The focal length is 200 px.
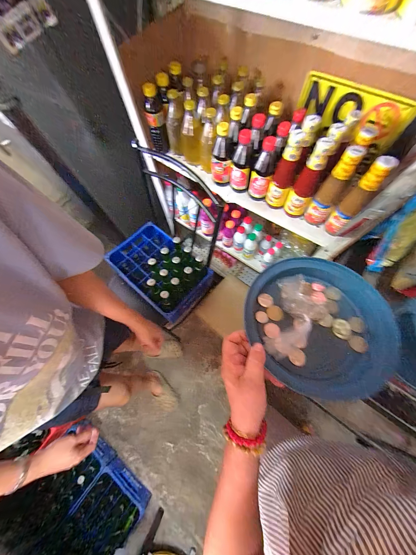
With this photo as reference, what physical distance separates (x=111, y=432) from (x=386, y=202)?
1.528 meters

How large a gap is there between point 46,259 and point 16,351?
0.386 feet

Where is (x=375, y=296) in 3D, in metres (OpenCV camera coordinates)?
(0.265, 0.029, 0.314)

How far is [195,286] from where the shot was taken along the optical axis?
31.63 inches

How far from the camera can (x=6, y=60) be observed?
0.483 m

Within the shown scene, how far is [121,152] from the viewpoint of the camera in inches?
28.44

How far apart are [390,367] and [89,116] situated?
100.0 centimetres

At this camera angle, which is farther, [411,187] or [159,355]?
[159,355]

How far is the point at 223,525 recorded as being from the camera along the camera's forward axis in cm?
25.1

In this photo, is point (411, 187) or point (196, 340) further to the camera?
point (196, 340)

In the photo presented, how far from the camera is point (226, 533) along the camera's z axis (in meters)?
0.248

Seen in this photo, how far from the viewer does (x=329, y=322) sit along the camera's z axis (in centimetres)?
32.0

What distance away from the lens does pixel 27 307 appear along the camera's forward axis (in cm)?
24.5

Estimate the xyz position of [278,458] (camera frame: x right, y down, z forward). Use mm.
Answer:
(154, 398, 434)

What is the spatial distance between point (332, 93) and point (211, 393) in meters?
1.368

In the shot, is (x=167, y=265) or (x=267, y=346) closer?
(x=267, y=346)

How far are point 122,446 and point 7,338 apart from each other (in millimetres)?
1252

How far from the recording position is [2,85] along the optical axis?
50.6 cm

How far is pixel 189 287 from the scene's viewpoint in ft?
2.599

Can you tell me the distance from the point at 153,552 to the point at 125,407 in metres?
0.599

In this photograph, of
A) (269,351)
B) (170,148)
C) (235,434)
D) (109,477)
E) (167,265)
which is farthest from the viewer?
(109,477)

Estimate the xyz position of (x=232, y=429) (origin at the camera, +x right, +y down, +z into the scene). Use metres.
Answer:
(0.032, 0.196, 0.255)

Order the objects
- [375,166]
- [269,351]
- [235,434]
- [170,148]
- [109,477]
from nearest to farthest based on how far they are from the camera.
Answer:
1. [235,434]
2. [269,351]
3. [375,166]
4. [170,148]
5. [109,477]
